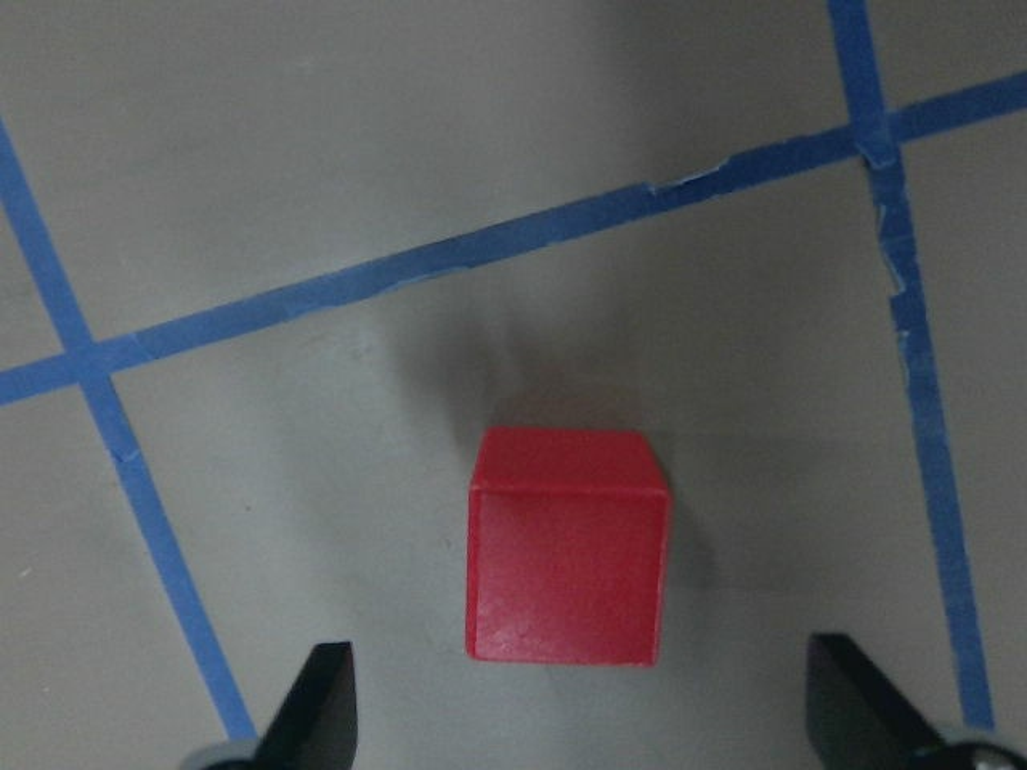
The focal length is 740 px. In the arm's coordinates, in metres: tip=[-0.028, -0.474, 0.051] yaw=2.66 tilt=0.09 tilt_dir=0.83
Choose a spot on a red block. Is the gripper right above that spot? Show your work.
Red block: at (567, 546)
Going straight down, the gripper lands at: (570, 596)
Gap right in the image ≈ -0.001 m
Gap up in the image ≈ 0.013 m
Image right, in the arm's axes = (cos(yaw), sin(yaw)) = (cos(2.66), sin(2.66)) = (-0.886, 0.463)
Image up, in the arm's axes = (-sin(yaw), cos(yaw)) = (-0.463, -0.886)
Move = gap right * image right + gap up * image up = -0.001 * (-0.886, 0.463) + 0.013 * (-0.463, -0.886) = (-0.005, -0.012) m
Goal = tip + move = (-0.028, -0.474) + (-0.005, -0.012) = (-0.033, -0.486) m
Length of the move = sqrt((-0.005)^2 + (-0.012)^2) = 0.013 m
Lined up (within 0.02 m)? 0.013 < 0.02, so yes
